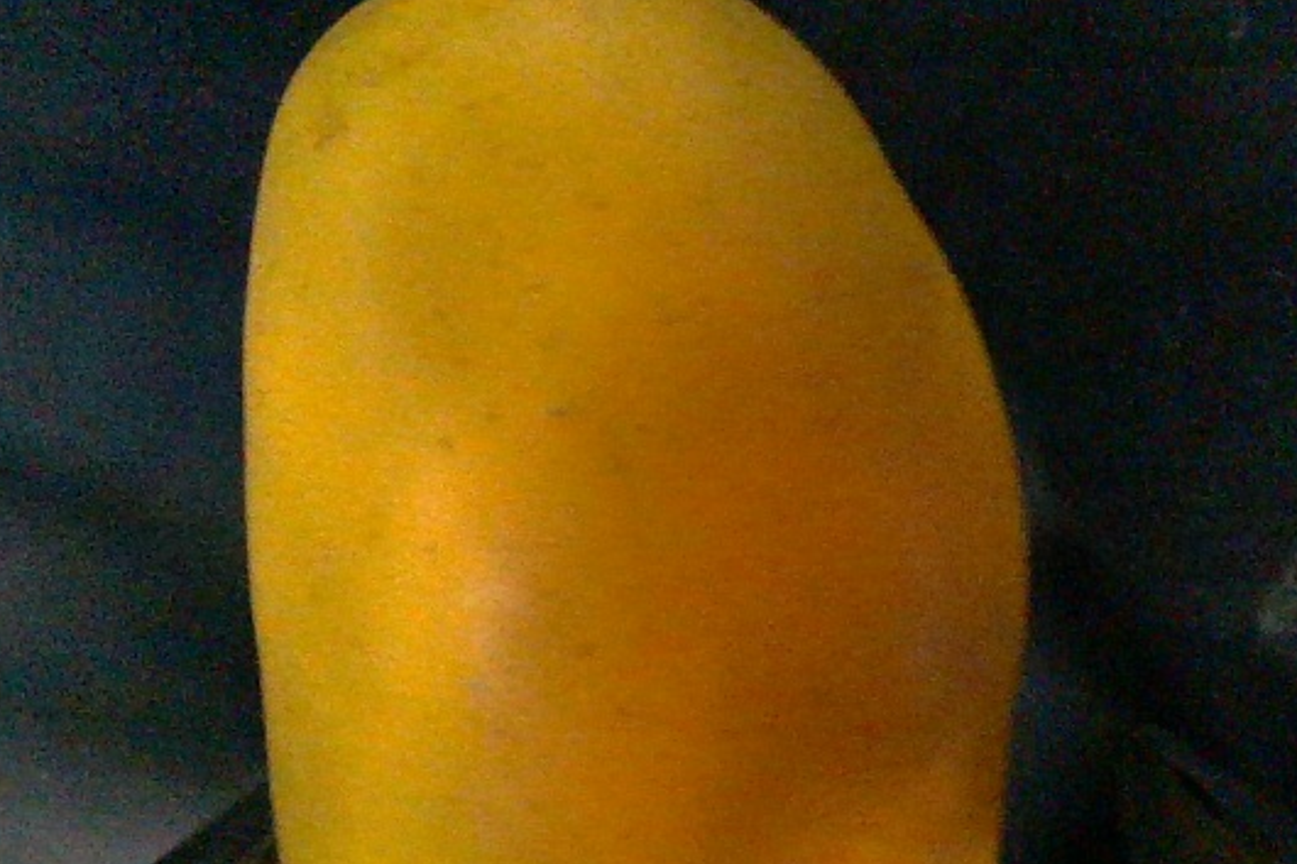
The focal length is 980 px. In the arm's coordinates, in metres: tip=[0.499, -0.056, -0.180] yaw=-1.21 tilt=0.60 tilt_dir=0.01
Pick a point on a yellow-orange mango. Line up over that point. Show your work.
Yellow-orange mango: at (630, 576)
Going straight down, the gripper lands at: (743, 756)
Error right in the picture ≈ -0.020 m
Error up in the picture ≈ 0.018 m
Picture right, in the arm's axes = (cos(yaw), sin(yaw)) = (cos(-1.21), sin(-1.21)) = (0.353, -0.936)
Picture up, in the arm's axes = (-sin(yaw), cos(yaw)) = (0.936, 0.353)
Move = error right × picture right + error up × picture up = -0.020 × (0.353, -0.936) + 0.018 × (0.936, 0.353) = (0.010, 0.025) m
Target = tip + move = (0.499, -0.056) + (0.010, 0.025) = (0.509, -0.031) m
Length of the move = √(0.010² + 0.025²) = 0.027 m
Already lined up (within 0.02 m)? 0.027 ≥ 0.02, so no
